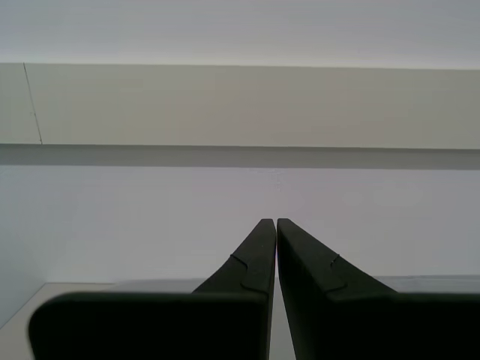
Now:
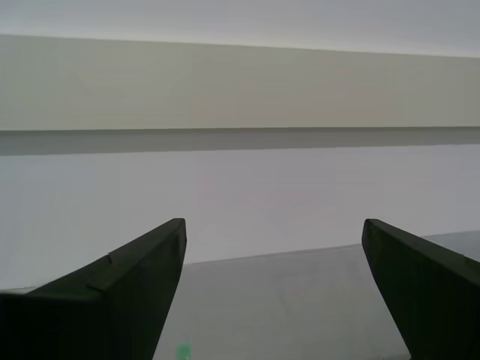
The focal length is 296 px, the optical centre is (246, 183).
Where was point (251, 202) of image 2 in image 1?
[316, 219]
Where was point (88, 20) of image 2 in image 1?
[176, 46]
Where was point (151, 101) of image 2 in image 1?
[226, 118]
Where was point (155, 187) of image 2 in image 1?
[224, 199]
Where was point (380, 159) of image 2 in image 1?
[463, 181]
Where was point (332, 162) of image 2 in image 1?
[406, 182]
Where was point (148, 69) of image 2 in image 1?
[226, 88]
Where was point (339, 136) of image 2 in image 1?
[415, 156]
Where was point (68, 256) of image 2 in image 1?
[142, 257]
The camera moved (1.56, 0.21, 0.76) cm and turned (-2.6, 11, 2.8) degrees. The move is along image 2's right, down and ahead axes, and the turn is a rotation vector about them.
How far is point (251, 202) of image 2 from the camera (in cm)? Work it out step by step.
Match in image 1: (316, 219)
Lens distortion: small
With the camera's turn undone = (316, 219) rotated by (2.6, -11, -2.8) degrees = (259, 203)
Disparity in x = 259 − 251 = 8 px, too small to triangulate
Depth by eye ≈ 53.3 cm
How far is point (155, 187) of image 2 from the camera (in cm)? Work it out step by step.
Match in image 1: (224, 199)
Lens distortion: small
With the camera's turn undone = (224, 199) rotated by (2.6, -11, -2.8) degrees = (166, 188)
Disparity in x = 166 − 155 = 11 px
Pixels from centre = 166 − 246 = -80 px
Depth = (focal length × move right − pixels from centre × move ahead) / disparity = (296 × 1.56 − (-80) × 0.76) / 11 = (461.76 − (-60.8)) / 11 = 522.56 / 11 = 47.5 cm
